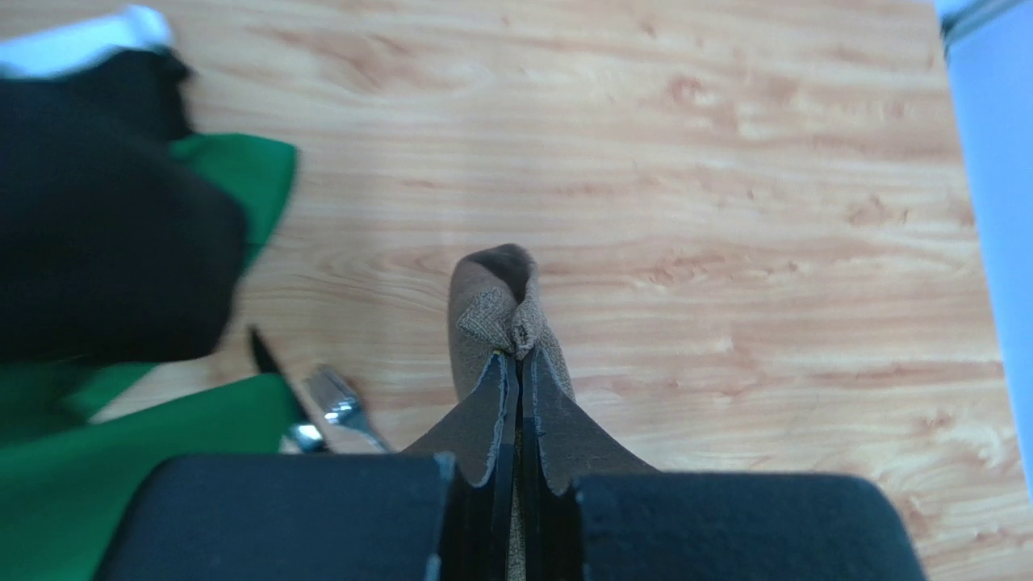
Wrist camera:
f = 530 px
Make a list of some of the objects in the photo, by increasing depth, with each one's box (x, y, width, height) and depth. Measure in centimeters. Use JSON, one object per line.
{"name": "white object", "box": [0, 5, 174, 73], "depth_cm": 39.6}
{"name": "silver fork", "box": [306, 365, 87, 88], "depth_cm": 40.5}

